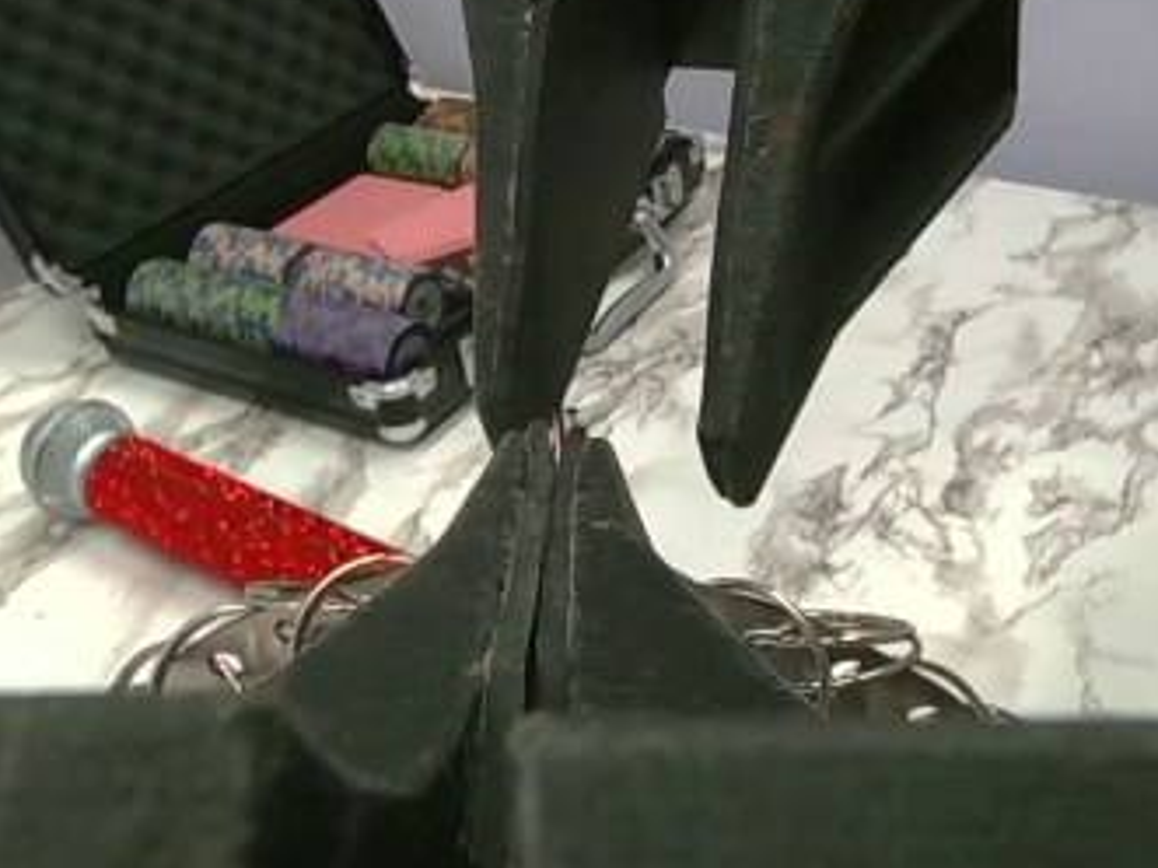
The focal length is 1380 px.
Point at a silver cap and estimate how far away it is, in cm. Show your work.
Position in the image: (68, 439)
Edge pixels: (38, 506), (99, 399)
Apparent size = sqrt((99 - 38)^2 + (506 - 399)^2) = 123 px
Real size ≈ 5.0 cm
Depth = focal length * real size / apparent size = 1380 * 5.0 / 123 = 56.1 cm
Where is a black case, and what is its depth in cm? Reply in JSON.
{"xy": [145, 40], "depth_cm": 76.4}
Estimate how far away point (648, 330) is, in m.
0.697
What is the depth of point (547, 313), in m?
0.166
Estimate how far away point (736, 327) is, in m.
0.149
